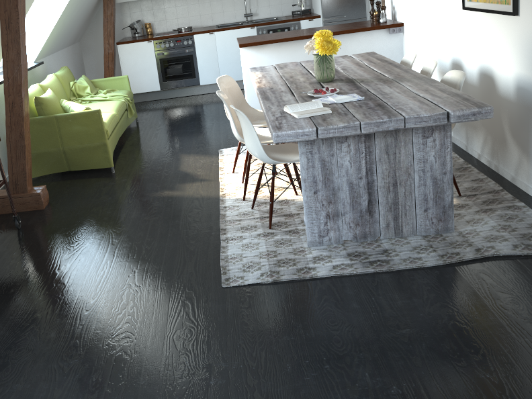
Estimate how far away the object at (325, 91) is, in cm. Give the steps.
Endpoints: (308, 93), (338, 89)
Actual size ~ 19.9 cm
Apparent size = sqrt((338 - 308)**2 + (93 - 89)**2) = 30 px
Focal length ~ 600 px
Distance = focal length * actual size / apparent size = 600 * 19.9 / 30 = 398.0 cm
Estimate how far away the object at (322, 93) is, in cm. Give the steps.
Endpoints: (307, 94), (339, 89)
Actual size ~ 20.9 cm
Apparent size = sqrt((339 - 307)**2 + (94 - 89)**2) = 32 px
Distance = focal length * actual size / apparent size = 600 * 20.9 / 32 = 391.9 cm
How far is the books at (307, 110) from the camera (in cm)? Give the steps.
Endpoints: (283, 109), (331, 112)
Actual size ~ 28.0 cm
Apparent size = sqrt((331 - 283)**2 + (112 - 109)**2) = 48 px
Distance = focal length * actual size / apparent size = 600 * 28.0 / 48 = 350.0 cm
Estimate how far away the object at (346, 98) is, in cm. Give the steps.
Endpoints: (322, 100), (364, 97)
Actual size ~ 25.6 cm
Apparent size = sqrt((364 - 322)**2 + (100 - 97)**2) = 42 px
Distance = focal length * actual size / apparent size = 600 * 25.6 / 42 = 365.7 cm
